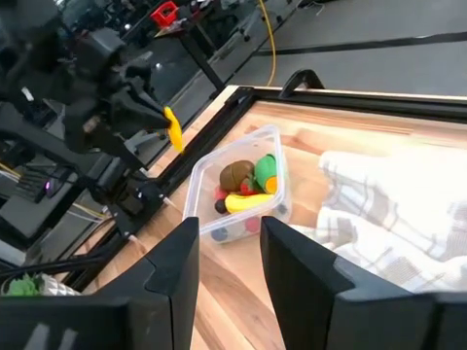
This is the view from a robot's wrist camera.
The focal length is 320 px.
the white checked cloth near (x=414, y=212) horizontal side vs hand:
right
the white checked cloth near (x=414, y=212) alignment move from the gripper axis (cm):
19.3 to the right and 8.4 down
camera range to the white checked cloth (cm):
30.2
